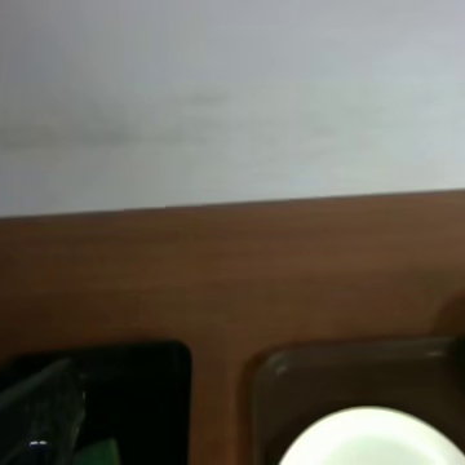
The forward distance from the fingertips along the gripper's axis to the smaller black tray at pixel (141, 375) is 10 inches.
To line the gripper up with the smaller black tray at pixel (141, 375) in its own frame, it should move 6 inches to the left and 10 inches down.
